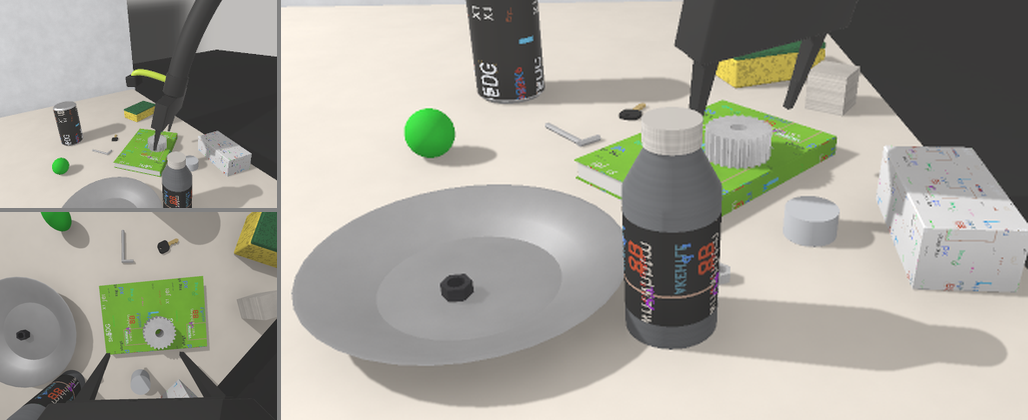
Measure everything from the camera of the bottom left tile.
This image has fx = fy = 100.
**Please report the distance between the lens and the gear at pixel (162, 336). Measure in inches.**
6.1 inches

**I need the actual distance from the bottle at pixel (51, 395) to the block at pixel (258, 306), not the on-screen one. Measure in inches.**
13.0 inches

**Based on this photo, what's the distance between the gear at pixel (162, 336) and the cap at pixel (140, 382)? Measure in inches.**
3.7 inches

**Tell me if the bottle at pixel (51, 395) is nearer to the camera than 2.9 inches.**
no

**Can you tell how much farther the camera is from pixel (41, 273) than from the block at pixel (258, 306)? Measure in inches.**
1.3 inches

